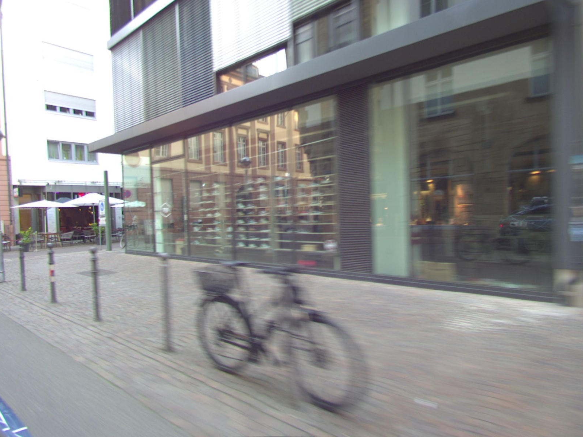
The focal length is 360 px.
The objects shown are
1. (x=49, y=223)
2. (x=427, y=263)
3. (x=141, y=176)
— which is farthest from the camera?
(x=141, y=176)

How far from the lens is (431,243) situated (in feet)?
20.3

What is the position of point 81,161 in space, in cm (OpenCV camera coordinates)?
(-1347, -353, 2282)

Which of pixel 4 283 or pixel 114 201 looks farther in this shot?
pixel 114 201

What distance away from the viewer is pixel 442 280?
248 inches

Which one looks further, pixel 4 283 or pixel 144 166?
pixel 144 166

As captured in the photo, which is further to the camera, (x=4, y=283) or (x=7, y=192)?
(x=7, y=192)

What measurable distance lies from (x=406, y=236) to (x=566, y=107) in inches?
120

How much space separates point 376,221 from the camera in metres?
6.98

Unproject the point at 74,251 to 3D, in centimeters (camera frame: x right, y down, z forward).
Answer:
(-1031, 151, 1698)

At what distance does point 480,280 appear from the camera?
5.95 metres

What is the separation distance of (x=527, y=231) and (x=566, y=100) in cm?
577

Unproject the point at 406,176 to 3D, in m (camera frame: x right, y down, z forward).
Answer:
(2.15, -0.77, 6.91)

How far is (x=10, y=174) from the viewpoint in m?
19.7

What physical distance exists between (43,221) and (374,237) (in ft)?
71.8

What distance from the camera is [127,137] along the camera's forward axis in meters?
11.5

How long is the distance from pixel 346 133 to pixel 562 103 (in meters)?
3.39

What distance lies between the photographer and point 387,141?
7098 millimetres

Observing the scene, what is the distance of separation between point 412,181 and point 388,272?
1827mm

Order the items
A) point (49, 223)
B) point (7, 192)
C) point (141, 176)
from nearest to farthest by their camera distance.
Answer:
1. point (7, 192)
2. point (49, 223)
3. point (141, 176)

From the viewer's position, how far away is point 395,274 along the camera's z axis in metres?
7.07

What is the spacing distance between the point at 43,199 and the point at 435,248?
22953 millimetres

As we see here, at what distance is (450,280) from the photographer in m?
6.22
